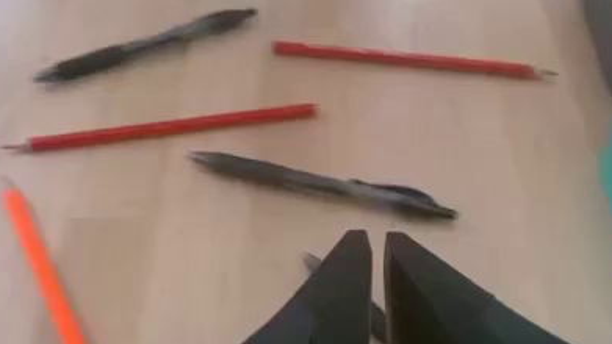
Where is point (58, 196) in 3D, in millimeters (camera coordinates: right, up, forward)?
(-131, -13, 276)

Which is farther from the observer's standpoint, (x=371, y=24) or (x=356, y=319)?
(x=371, y=24)

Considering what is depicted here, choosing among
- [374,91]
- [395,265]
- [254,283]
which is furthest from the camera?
[374,91]

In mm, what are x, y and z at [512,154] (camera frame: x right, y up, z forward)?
(114, 10, 275)

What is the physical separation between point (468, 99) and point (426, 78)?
0.03 meters

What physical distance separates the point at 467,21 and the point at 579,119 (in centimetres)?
9.9

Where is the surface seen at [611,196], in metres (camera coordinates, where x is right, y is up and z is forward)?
(0.159, -0.013, 0.256)

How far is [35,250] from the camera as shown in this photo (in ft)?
0.84

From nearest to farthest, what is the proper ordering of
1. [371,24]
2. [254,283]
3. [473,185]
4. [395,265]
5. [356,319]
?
[356,319] < [395,265] < [254,283] < [473,185] < [371,24]

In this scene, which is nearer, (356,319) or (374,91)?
(356,319)

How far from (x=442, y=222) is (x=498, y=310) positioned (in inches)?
7.54

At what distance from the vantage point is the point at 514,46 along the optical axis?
0.32 meters

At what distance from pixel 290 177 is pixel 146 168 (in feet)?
0.27

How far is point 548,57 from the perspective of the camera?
31.3 cm

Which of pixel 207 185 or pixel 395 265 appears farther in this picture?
pixel 207 185

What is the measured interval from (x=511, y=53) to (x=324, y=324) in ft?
0.97

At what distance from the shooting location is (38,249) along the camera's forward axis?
0.26 meters

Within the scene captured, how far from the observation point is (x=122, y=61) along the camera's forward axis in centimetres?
32.6

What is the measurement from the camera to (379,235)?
0.831ft

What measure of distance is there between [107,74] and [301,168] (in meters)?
0.14

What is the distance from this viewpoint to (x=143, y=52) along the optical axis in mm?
331

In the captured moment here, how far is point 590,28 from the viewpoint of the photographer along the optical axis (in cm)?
32.3

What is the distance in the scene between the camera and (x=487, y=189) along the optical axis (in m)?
0.26
